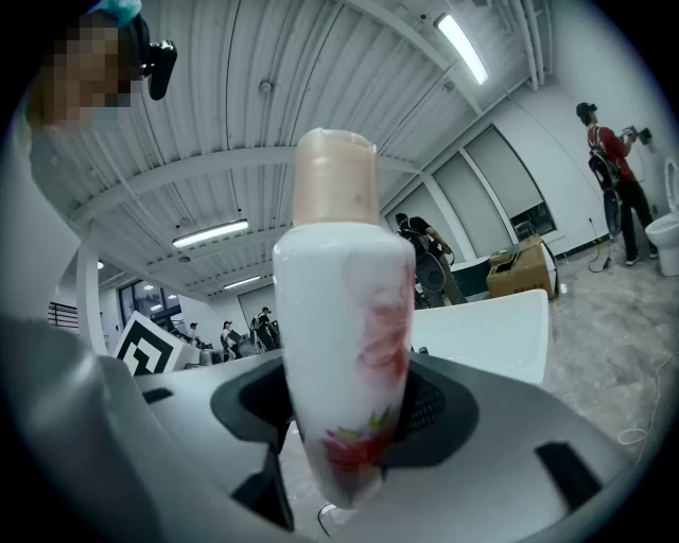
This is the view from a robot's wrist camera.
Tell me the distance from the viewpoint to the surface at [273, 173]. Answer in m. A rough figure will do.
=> 2.0
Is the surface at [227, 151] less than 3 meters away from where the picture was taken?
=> Yes.
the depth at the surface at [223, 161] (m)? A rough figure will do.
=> 1.3
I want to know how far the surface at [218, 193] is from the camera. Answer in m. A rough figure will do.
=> 1.8
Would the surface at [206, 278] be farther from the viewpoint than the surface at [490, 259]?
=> Yes.
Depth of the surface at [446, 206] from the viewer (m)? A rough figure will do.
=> 3.0
